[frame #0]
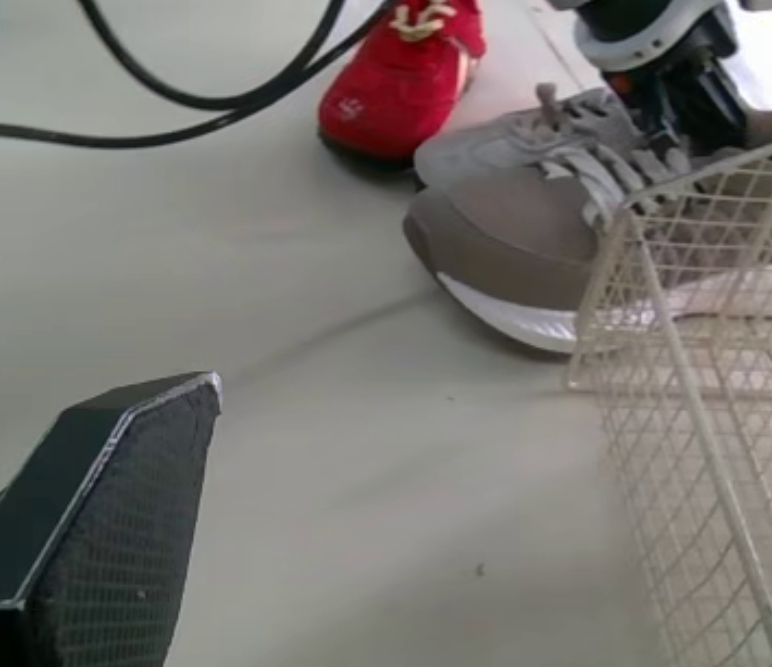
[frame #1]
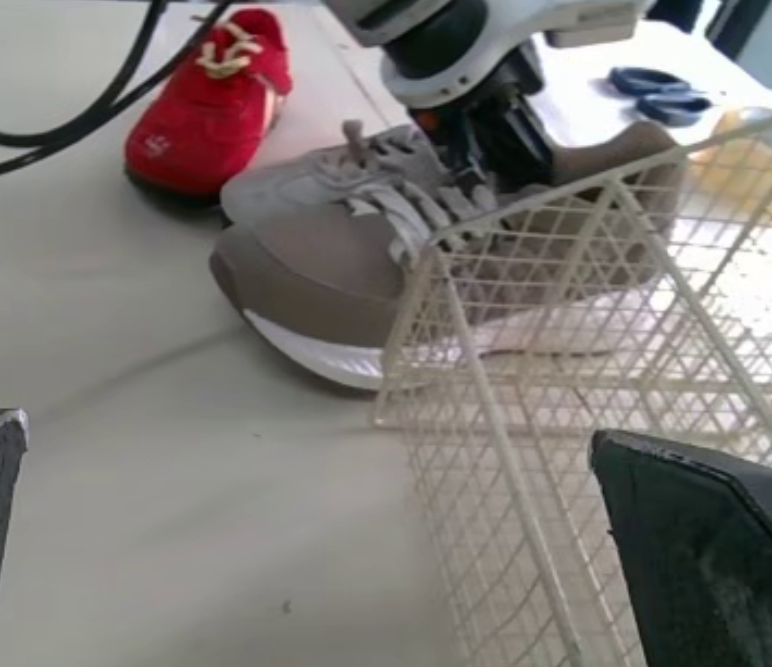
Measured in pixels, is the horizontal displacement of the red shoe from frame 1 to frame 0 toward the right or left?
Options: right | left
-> right
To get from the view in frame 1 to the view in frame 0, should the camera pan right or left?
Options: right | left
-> left
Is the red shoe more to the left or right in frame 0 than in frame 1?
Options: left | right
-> right
